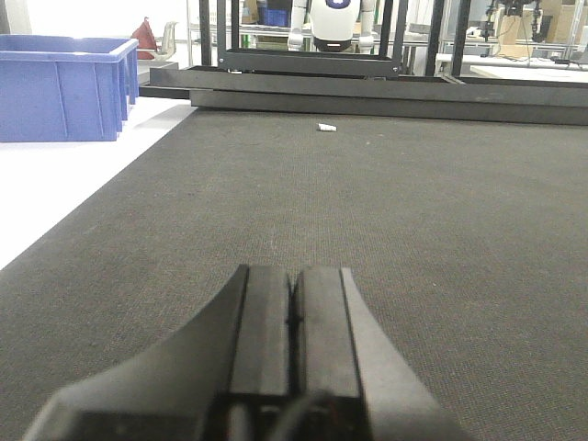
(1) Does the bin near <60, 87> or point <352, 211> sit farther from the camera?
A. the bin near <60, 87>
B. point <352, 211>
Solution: A
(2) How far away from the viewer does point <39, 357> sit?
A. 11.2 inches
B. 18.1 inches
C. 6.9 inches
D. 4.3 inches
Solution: A
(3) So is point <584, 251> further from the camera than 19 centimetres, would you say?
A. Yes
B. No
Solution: A
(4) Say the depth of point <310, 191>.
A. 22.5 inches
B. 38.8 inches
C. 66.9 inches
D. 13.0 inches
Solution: A
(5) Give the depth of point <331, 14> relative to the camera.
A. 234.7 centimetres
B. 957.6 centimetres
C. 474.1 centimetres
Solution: A
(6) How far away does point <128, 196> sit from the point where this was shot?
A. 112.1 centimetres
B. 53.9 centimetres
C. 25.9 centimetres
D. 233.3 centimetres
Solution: B
